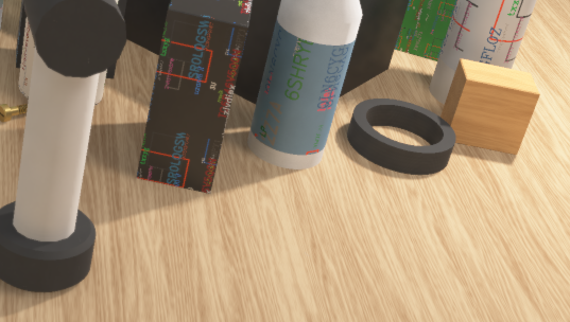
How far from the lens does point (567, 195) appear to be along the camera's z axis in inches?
42.00

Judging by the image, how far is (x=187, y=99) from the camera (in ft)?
2.901

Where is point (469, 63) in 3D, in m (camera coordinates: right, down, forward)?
(0.182, -0.097, 1.106)

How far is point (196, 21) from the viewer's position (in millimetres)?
851

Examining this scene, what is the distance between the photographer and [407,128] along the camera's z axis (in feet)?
3.628

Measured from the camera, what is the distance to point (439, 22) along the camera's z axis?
1.249 m

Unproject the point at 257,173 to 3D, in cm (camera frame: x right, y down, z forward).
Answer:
(-2.4, 1.1, 97.3)

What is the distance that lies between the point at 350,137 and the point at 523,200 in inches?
6.72

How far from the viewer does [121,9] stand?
1.024 m

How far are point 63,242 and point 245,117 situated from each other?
1.063 ft

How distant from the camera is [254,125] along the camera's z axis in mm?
997

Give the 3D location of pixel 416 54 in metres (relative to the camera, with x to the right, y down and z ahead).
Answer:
(0.149, -0.120, 1.272)

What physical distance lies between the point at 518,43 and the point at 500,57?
2.5 centimetres

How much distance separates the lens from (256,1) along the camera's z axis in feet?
3.421

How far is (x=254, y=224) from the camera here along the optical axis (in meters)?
0.904
